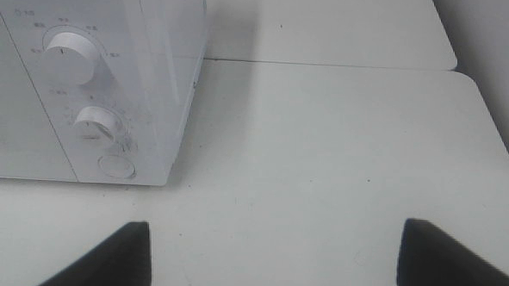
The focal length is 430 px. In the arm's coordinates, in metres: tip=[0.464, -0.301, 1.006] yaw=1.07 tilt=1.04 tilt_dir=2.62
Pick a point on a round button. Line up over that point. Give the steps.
Round button: at (71, 59)
Where the gripper would land: below the picture
Gap right in the picture ≈ -0.141 m
Gap up in the picture ≈ 0.194 m
Picture right, in the arm's axes = (cos(yaw), sin(yaw)) = (cos(1.07), sin(1.07)) = (0.480, 0.877)
Picture up, in the arm's axes = (-sin(yaw), cos(yaw)) = (-0.877, 0.480)
Move = gap right × picture right + gap up × picture up = -0.141 × (0.480, 0.877) + 0.194 × (-0.877, 0.480) = (-0.238, -0.031) m
New position = tip + move = (0.464, -0.301) + (-0.238, -0.031) = (0.226, -0.332) m
Distance to move = √((-0.238)² + (-0.031)²) = 0.240 m
Lined up before the move (within 0.02 m)? 0.240 ≥ 0.02, so no
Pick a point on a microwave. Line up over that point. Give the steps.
Microwave: at (104, 28)
Where the gripper would land: below the picture
Gap right in the picture ≈ -0.118 m
Gap up in the picture ≈ 0.211 m
Picture right, in the arm's axes = (cos(yaw), sin(yaw)) = (cos(1.07), sin(1.07)) = (0.480, 0.877)
Picture up, in the arm's axes = (-sin(yaw), cos(yaw)) = (-0.877, 0.480)
Move = gap right × picture right + gap up × picture up = -0.118 × (0.480, 0.877) + 0.211 × (-0.877, 0.480) = (-0.242, -0.002) m
New position = tip + move = (0.464, -0.301) + (-0.242, -0.002) = (0.222, -0.303) m
Distance to move = √((-0.242)² + (-0.002)²) = 0.242 m
Lined up before the move (within 0.02 m)? 0.242 ≥ 0.02, so no
